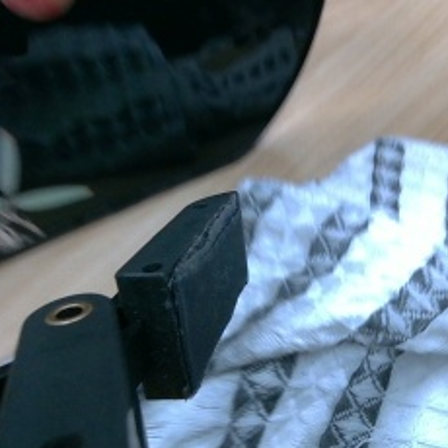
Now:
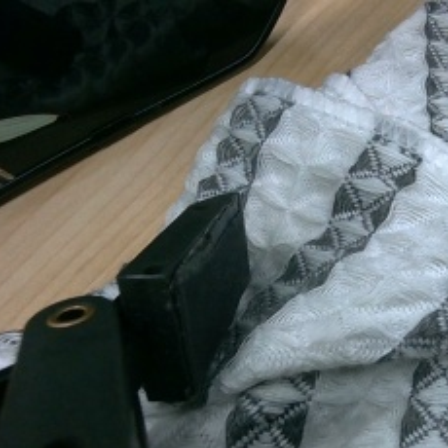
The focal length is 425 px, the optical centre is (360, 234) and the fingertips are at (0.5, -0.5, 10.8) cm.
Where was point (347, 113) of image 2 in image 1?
[321, 199]
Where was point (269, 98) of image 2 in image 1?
[264, 190]
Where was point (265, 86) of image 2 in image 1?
[260, 182]
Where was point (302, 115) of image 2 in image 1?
[288, 200]
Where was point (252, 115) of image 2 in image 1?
[251, 204]
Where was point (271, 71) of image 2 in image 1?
[258, 170]
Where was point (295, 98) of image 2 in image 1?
[282, 190]
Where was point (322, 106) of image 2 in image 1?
[303, 195]
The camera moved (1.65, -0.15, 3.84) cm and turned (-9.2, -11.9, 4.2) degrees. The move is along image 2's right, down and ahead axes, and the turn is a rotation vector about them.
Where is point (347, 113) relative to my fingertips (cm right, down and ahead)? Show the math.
Match in image 1: (321, 199)
Lens distortion: small
Corrected for the turn = (321, 199) rotated by (9.2, 11.9, -4.2) degrees = (405, 128)
Parallax in x = 405 - 347 = 58 px
Pixels from centre = 405 - 360 = 45 px
Depth = (focal length · move right - pixels from centre · move ahead) / parallax = (425 · 1.65 - 45 · 3.84) / 58 = (701.25 - 172.8) / 58 = 528.45 / 58 = 9.1 cm
Right of the camera = (x - centre x) · depth / focal length = (347 - 360) · 9.1 / 425 = -0.3 cm
Down from the camera = (y - centre y) · depth / focal length = (113 - 234) · 9.1 / 425 = -2.6 cm
From the fingertips = (right, down, depth) - fingertips = (-0.3, -2.6, 9.1) - (0.5, -0.5, 10.8) = (-0.8, -2.1, -1.7) cm
If I closed now, would that point be between the fingertips? no
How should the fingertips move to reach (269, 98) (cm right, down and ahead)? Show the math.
Match in image 1: (264, 190)
Lens distortion: small
Corrected for the turn = (264, 190) rotated by (9.2, 11.9, -4.2) degrees = (347, 125)
Parallax in x = 347 - 269 = 78 px
Pixels from centre = 347 - 360 = -13 px
Depth = (focal length · move right - pixels from centre · move ahead) / parallax = (425 · 1.65 - (-13) · 3.84) / 78 = (701.25 - (-49.92)) / 78 = 751.17 / 78 = 9.6 cm
Right of the camera = (x - centre x) · depth / focal length = (269 - 360) · 9.6 / 425 = -2.1 cm
Down from the camera = (y - centre y) · depth / focal length = (98 - 234) · 9.6 / 425 = -3.1 cm
From the fingertips = (right, down, depth) - fingertips = (-2.1, -3.1, 9.6) - (0.5, -0.5, 10.8) = (-2.6, -2.6, -1.2) cm
If I closed now, would that point be between the fingertips? no
